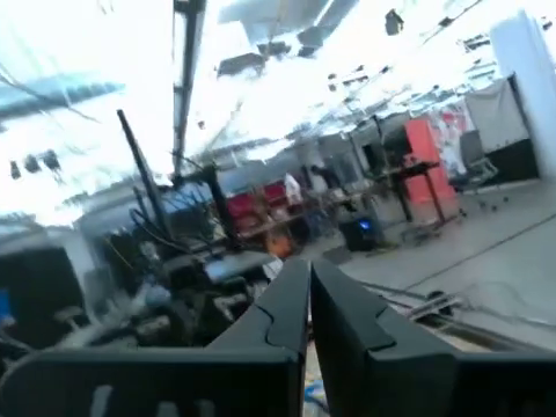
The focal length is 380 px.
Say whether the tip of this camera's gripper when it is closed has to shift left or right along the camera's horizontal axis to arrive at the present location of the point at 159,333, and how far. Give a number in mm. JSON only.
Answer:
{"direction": "left", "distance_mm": 195}

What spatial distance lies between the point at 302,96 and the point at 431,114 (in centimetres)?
165.8

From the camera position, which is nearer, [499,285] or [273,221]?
[499,285]

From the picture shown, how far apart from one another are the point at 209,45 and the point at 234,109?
37.01 inches

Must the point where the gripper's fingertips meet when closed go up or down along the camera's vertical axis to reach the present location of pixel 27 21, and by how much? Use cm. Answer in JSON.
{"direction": "up", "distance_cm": 166.0}

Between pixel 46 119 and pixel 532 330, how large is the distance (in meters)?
4.646

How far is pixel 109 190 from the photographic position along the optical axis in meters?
4.129

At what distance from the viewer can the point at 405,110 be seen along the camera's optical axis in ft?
16.198

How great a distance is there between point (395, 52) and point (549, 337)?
389.1cm

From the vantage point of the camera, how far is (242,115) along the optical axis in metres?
4.962

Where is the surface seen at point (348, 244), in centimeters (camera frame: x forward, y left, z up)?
(485.3, -88.8, -46.7)

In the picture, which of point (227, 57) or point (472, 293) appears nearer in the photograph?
point (472, 293)

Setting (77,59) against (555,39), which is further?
(555,39)

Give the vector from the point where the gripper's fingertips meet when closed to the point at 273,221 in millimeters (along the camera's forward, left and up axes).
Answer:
(4725, 66, -152)

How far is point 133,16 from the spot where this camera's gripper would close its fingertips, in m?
4.179

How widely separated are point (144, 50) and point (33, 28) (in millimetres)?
983

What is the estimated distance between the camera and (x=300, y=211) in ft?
15.974

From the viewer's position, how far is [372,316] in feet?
0.234

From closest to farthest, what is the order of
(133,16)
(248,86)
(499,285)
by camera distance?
(499,285), (133,16), (248,86)

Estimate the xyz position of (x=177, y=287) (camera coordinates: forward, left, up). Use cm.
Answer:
(64.7, 17.3, -13.6)

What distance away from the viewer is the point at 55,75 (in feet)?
12.377

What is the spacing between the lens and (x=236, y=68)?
175.77 inches

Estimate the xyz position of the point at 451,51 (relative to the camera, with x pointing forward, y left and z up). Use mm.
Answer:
(4822, -2192, 1992)

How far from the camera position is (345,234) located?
4.854 metres

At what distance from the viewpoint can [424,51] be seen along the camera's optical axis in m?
4.845

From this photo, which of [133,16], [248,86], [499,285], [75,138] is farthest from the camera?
[248,86]

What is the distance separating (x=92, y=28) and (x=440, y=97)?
409.1 cm
